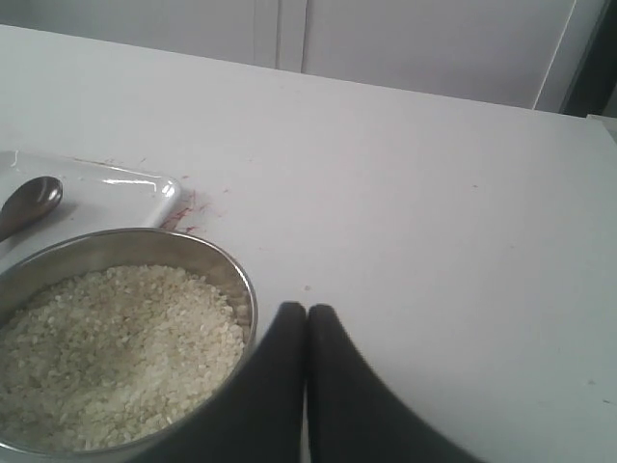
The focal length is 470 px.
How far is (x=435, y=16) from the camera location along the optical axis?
1.052m

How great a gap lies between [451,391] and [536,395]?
55mm

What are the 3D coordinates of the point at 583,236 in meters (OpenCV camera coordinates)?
(0.262, 0.025, 0.456)

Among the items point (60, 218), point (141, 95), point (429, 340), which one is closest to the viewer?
point (429, 340)

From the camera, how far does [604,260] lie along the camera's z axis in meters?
0.429

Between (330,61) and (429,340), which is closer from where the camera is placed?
(429,340)

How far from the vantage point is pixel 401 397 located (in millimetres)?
71

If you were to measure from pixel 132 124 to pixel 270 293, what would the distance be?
0.334 metres

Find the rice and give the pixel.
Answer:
(106, 346)

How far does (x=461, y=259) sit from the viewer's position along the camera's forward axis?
415 mm

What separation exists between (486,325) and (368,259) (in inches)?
4.12

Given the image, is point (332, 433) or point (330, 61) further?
point (330, 61)

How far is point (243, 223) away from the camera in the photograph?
0.438 m

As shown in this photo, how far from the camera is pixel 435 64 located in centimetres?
111.5

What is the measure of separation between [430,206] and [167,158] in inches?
11.32

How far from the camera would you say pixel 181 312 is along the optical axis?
0.949 feet

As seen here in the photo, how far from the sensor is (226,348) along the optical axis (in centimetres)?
26.2

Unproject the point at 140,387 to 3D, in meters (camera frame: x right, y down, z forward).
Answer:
(-0.086, 0.091, 0.246)
